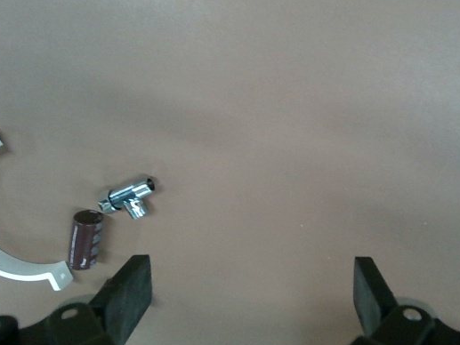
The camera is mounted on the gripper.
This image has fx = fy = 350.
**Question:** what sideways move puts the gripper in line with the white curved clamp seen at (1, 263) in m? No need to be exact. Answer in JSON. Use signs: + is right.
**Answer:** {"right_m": -0.31}

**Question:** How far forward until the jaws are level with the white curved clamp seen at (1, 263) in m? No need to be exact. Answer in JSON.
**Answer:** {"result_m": 0.23}

